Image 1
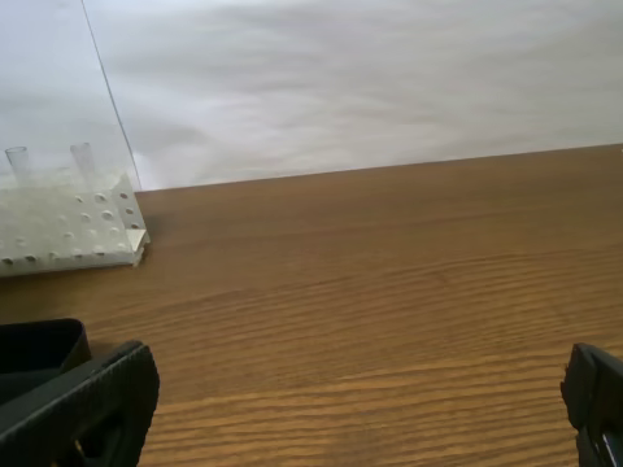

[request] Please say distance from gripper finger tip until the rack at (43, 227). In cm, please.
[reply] 44.8 centimeters.
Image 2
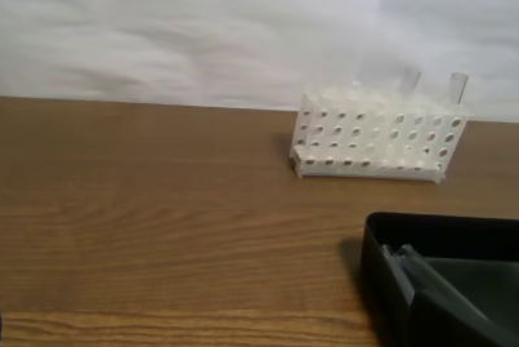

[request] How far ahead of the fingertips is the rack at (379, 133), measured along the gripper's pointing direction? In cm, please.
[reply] 37.3 centimeters.
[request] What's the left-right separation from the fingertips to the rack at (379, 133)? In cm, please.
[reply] Right 17.8 centimeters.
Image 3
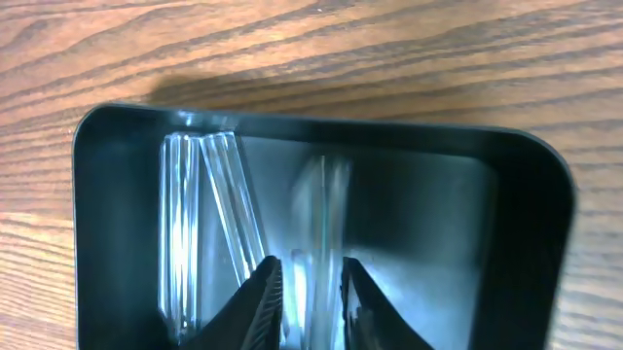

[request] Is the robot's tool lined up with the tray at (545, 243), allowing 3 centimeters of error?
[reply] No.
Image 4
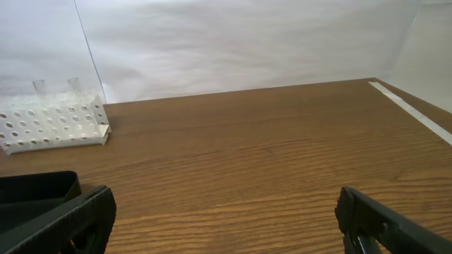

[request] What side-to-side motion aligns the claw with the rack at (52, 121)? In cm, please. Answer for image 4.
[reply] Left 31.7 centimeters.
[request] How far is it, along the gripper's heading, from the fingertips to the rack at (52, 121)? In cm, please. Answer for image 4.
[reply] 29.3 centimeters.
